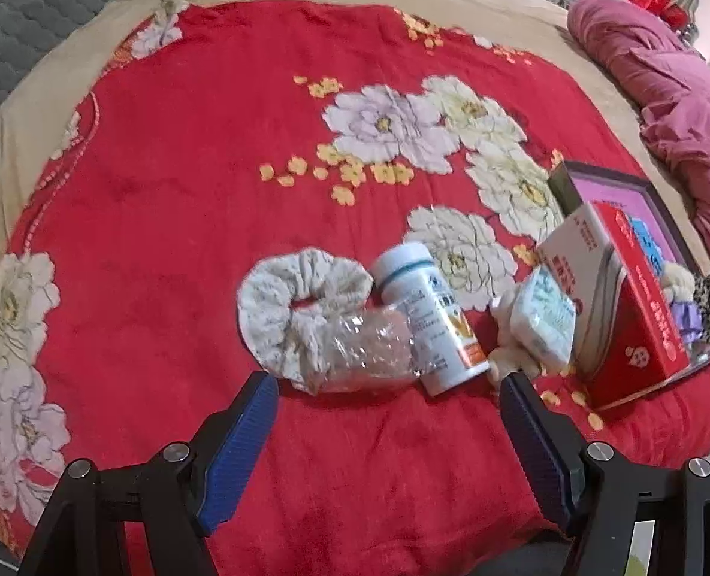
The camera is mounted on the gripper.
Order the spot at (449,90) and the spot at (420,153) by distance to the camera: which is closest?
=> the spot at (420,153)
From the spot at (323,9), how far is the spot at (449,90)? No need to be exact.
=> about 0.27 m
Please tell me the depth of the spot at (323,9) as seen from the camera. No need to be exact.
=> about 0.50 m
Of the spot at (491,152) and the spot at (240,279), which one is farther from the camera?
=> the spot at (491,152)
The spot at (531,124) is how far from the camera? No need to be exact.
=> about 0.48 m
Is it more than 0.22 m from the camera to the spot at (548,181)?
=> yes
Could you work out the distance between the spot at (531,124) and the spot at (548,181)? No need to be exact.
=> about 0.13 m
